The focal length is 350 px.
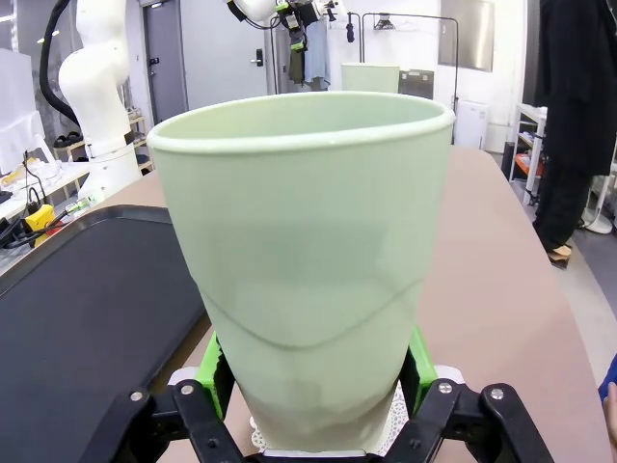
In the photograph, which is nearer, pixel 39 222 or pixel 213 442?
pixel 213 442

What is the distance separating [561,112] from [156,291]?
1945 millimetres

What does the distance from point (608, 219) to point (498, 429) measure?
308.9cm

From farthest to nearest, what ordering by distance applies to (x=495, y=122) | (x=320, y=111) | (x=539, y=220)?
1. (x=495, y=122)
2. (x=539, y=220)
3. (x=320, y=111)

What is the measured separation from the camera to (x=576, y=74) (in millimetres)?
1215

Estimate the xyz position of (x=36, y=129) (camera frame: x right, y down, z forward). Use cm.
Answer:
(-95.6, -39.5, 89.8)

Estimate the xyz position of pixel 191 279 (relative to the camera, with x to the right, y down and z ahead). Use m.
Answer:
(-0.103, 0.030, 0.286)

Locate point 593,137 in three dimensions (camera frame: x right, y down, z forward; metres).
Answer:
(1.389, -0.523, 1.268)

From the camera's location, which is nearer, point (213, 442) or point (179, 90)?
point (213, 442)

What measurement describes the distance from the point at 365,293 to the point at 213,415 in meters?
0.053

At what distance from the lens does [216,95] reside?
3.883 metres

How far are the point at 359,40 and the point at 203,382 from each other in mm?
3861

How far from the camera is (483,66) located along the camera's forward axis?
3054mm

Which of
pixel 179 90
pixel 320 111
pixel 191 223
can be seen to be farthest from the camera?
pixel 179 90

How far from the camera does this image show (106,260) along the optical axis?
0.315 metres

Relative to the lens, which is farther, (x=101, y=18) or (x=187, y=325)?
(x=101, y=18)

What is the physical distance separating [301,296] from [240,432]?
14.0 cm

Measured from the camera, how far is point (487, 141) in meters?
3.438

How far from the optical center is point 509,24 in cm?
274.3

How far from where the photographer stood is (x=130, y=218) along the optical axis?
0.394 meters

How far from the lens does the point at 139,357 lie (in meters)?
0.210

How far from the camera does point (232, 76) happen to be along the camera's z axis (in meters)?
3.730

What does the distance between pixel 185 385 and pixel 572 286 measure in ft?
6.730
